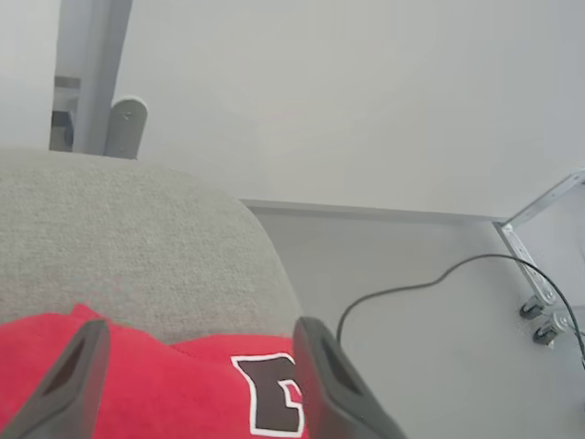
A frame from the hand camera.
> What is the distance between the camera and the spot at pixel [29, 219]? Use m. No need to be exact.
0.27m
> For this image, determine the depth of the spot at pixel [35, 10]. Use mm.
362mm
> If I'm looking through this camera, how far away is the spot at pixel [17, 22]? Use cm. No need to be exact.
36cm
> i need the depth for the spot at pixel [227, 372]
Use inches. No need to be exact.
9in
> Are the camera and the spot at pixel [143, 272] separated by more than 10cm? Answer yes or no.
yes
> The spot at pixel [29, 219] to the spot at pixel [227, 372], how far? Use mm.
165mm
